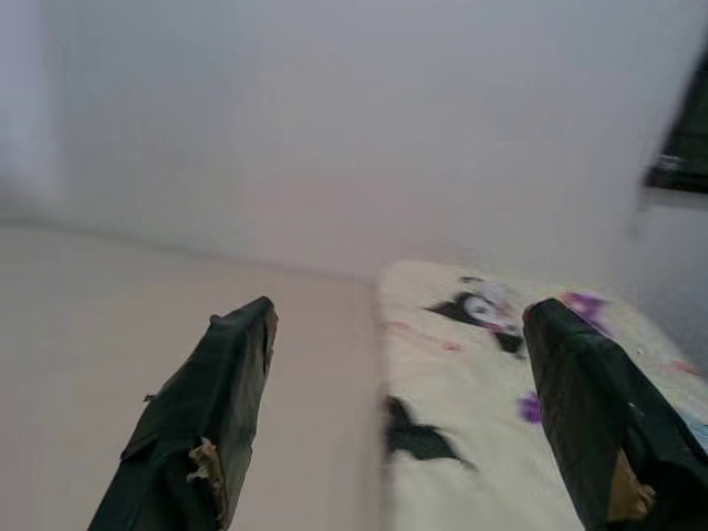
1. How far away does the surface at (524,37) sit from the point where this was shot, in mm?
~857 millimeters
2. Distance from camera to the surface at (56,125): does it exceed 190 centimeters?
No
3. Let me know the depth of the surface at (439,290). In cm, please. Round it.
~92 centimeters
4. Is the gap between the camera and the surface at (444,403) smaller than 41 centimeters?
No
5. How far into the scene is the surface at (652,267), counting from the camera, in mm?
~989 millimeters
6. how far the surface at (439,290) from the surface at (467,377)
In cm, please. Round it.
~25 centimeters
